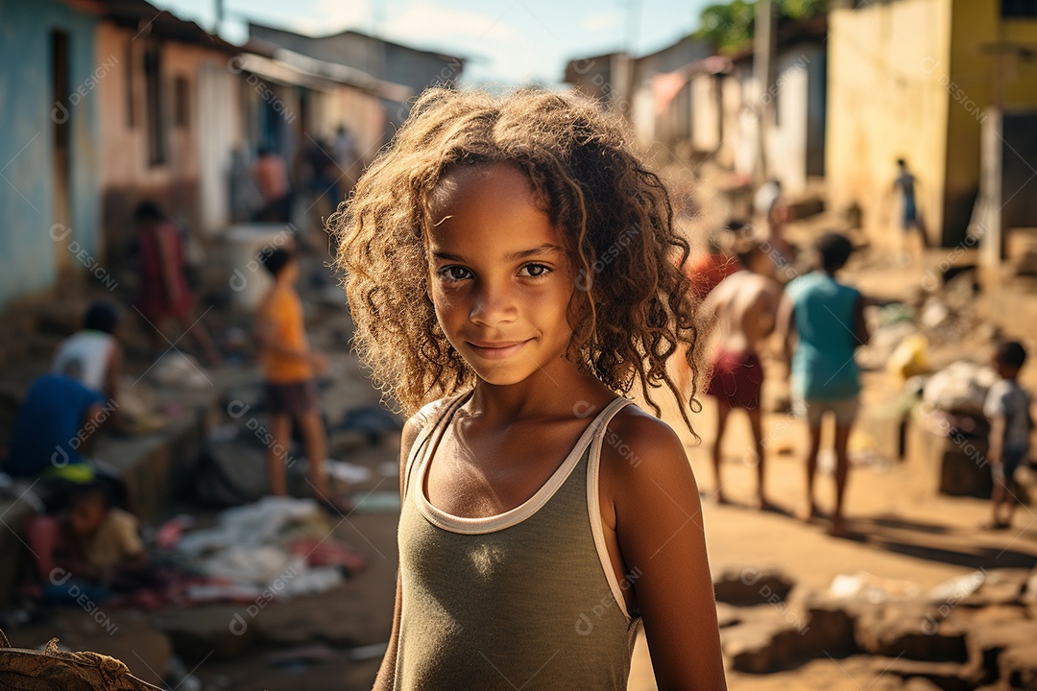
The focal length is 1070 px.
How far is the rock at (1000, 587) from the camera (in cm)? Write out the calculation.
Endpoints: (962, 603), (1031, 570)
True size ≈ 32.6 cm
Size in the image = √((1031 − 962)² + (603 − 570)²) = 76 px
Distance = focal length × true size ÷ size in the image = 1070 × 32.6 ÷ 76 = 459.0 cm
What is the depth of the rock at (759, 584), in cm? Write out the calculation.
Endpoints: (713, 584), (794, 584)
True size ≈ 38.9 cm
Size in the image = 794 − 713 = 81 px
Distance = focal length × true size ÷ size in the image = 1070 × 38.9 ÷ 81 = 513.9 cm
